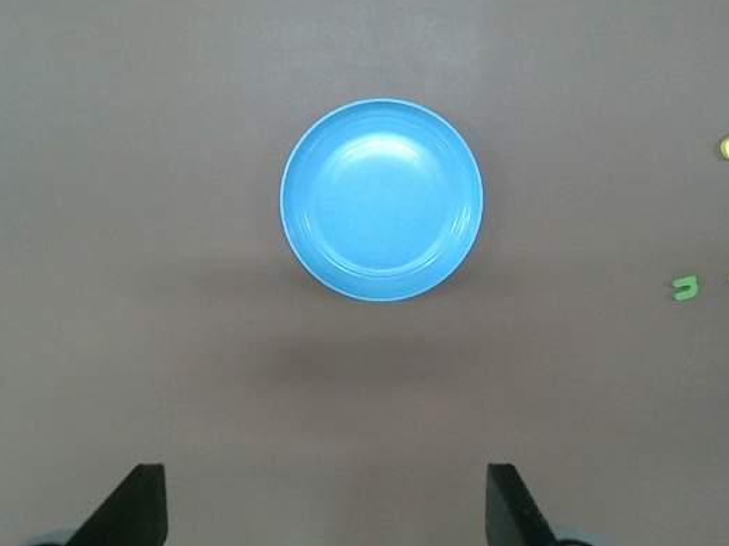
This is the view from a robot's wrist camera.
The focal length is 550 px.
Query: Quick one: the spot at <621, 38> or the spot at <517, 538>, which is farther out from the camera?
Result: spot at <621, 38>
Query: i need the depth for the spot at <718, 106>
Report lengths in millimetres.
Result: 533
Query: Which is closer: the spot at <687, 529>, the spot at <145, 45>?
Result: spot at <145, 45>
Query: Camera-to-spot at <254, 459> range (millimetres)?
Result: 616
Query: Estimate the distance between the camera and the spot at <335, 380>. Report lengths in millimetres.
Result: 595
